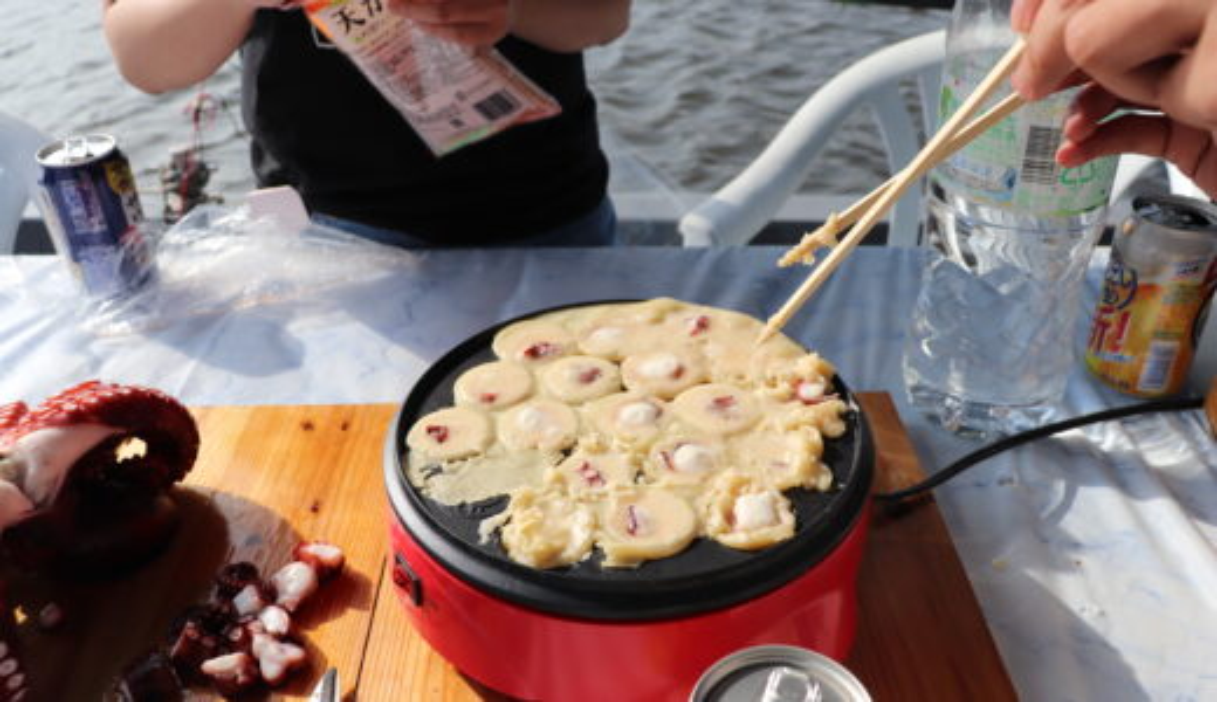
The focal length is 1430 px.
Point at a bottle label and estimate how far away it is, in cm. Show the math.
Pixel: (1021, 155)
Edges: (942, 97), (1098, 207)
Apparent size = √((1098 - 942)² + (207 - 97)²) = 191 px
Actual size ≈ 10.8 cm
Depth = focal length × actual size / apparent size = 1430 × 10.8 / 191 = 80.9 cm
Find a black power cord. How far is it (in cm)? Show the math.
Pixel: (1033, 436)
Edges: (876, 494), (1204, 398)
Apparent size = √((1204 - 876)² + (494 - 398)²) = 342 px
Actual size ≈ 21.0 cm
Depth = focal length × actual size / apparent size = 1430 × 21.0 / 342 = 87.8 cm
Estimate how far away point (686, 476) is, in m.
0.731
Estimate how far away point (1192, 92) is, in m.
0.588
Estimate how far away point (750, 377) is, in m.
0.797
